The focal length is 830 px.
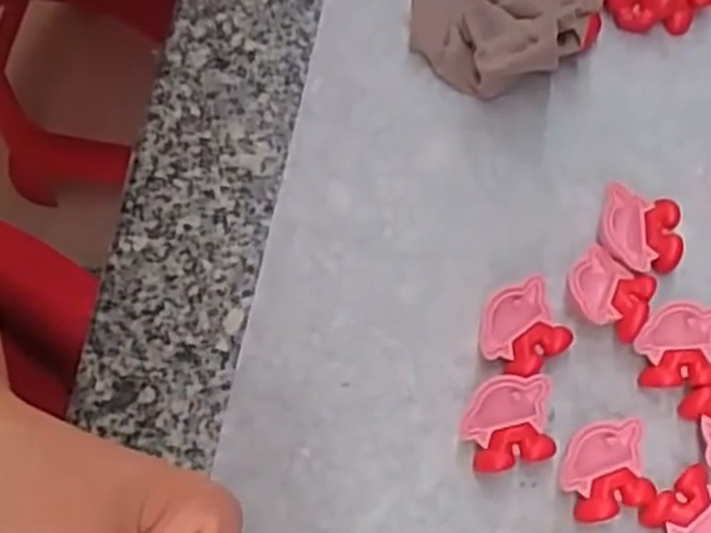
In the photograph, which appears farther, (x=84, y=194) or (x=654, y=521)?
(x=84, y=194)

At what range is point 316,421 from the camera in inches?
12.60

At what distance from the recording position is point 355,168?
358mm

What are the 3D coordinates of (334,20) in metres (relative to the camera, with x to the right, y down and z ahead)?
(-0.009, -0.112, 0.386)

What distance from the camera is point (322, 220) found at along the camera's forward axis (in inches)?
13.74

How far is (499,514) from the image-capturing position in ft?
1.013

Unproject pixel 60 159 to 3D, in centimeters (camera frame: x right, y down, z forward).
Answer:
(-36.5, -13.2, 105.6)

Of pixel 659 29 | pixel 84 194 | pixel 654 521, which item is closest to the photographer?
pixel 654 521

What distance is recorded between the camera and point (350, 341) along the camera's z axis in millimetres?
332

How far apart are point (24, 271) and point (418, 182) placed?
227 mm

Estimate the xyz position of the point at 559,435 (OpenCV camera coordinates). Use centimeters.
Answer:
(8.1, 6.7, 32.2)

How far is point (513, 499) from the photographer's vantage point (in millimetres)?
311

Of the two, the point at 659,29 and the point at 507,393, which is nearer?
the point at 507,393

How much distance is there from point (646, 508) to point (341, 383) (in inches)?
4.89

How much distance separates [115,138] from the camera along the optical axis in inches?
40.12

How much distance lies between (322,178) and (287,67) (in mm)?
58

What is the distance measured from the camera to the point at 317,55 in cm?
37.8

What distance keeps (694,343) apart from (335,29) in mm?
209

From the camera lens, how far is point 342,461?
0.316 m

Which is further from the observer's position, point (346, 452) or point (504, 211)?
point (504, 211)

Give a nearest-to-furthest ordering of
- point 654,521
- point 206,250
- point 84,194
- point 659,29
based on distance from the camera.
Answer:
1. point 654,521
2. point 206,250
3. point 659,29
4. point 84,194

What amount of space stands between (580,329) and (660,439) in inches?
2.08

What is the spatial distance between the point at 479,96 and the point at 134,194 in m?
0.155
